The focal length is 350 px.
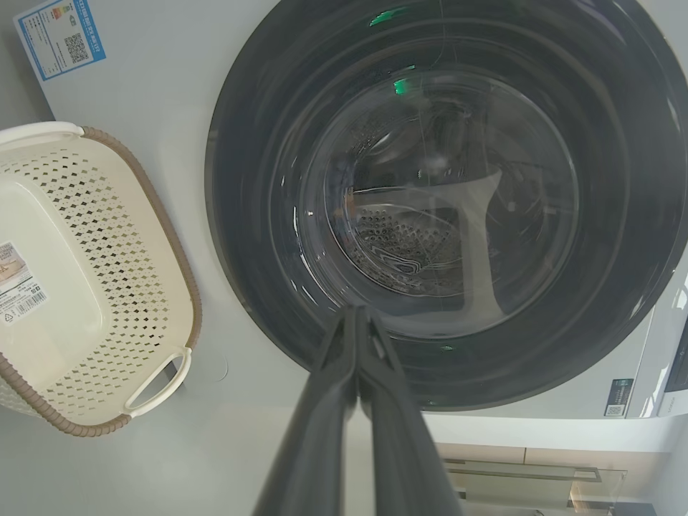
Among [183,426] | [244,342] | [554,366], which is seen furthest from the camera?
[183,426]

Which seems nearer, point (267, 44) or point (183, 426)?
point (267, 44)

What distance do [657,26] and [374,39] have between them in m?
0.212

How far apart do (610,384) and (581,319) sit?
0.376 feet

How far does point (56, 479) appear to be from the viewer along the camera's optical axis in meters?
0.409

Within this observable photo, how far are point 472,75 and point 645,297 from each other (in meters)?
0.260

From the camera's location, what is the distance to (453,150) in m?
0.355

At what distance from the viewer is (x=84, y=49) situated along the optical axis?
36.1 centimetres

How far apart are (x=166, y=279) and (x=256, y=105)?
26.5cm

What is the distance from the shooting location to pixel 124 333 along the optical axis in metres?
0.460

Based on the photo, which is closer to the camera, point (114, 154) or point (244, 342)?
point (114, 154)

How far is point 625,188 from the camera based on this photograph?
295 millimetres

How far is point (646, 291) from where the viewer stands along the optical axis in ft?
1.027

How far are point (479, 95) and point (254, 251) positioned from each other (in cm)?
27.7

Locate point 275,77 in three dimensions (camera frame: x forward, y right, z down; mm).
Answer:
(311, -61, -161)

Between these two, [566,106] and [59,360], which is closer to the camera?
[566,106]

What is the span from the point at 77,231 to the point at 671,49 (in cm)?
61.5

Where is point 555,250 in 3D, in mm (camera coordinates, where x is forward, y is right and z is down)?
(356, 218, -7)

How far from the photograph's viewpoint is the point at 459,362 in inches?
15.86

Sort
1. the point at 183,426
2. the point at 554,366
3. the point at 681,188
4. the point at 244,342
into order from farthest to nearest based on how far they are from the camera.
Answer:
the point at 183,426, the point at 244,342, the point at 554,366, the point at 681,188

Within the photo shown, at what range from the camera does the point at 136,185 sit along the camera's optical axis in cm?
40.3

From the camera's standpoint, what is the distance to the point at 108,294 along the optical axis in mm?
465

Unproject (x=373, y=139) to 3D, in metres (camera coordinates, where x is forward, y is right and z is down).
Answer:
(0.366, 0.032, -0.123)
